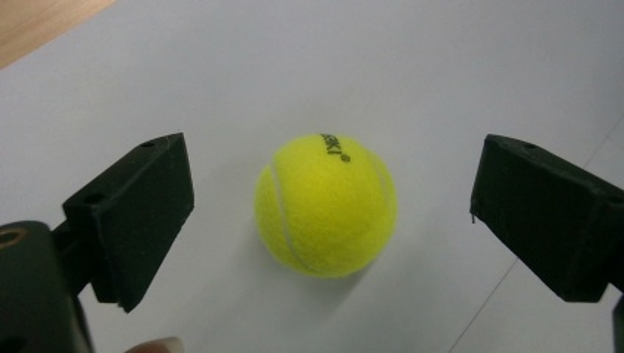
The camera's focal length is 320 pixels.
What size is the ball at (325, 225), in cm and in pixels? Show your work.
True size ≈ 6.0 cm
Edges: (325, 134), (325, 277)
Apparent size = 277 - 134 = 143 px
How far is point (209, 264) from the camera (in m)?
0.169
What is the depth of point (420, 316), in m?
0.171
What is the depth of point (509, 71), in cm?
22.7
